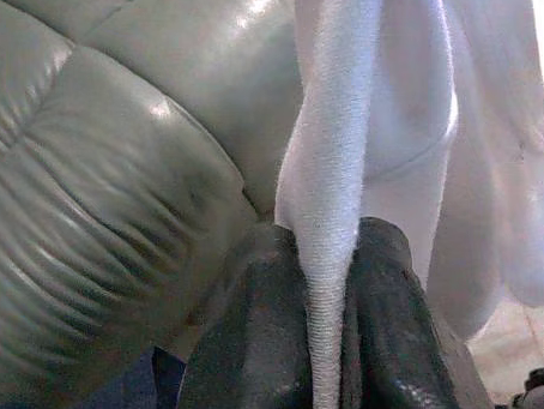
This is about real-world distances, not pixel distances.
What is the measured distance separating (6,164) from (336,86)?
1.836 feet

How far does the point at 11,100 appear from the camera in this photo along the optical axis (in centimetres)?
59.2

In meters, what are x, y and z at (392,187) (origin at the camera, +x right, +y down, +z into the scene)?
(0.026, -0.004, 0.105)

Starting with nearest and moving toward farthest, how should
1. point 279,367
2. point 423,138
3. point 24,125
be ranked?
point 279,367
point 423,138
point 24,125

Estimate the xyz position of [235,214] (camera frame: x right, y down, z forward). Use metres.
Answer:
(-0.046, 0.012, 0.610)

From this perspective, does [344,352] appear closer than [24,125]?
Yes

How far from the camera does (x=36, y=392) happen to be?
1.552 feet

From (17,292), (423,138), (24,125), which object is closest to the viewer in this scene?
(423,138)

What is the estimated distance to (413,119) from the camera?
9.4 cm

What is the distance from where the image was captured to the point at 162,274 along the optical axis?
0.540 m

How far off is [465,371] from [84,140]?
508 mm

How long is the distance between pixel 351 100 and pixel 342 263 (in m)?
0.024

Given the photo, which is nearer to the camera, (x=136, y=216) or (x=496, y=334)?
(x=136, y=216)

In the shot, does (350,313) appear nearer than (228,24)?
Yes

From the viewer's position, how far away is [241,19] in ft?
1.718

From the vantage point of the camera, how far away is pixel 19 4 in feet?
2.290

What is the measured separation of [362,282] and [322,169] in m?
0.017

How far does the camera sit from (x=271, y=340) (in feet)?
0.196

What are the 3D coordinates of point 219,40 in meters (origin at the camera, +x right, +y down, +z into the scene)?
(-0.055, -0.174, 0.520)

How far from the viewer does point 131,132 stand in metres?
0.498

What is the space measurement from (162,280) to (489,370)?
47.9 cm

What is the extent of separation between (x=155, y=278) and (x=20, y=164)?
19.0 cm

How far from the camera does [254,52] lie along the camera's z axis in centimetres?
52.3
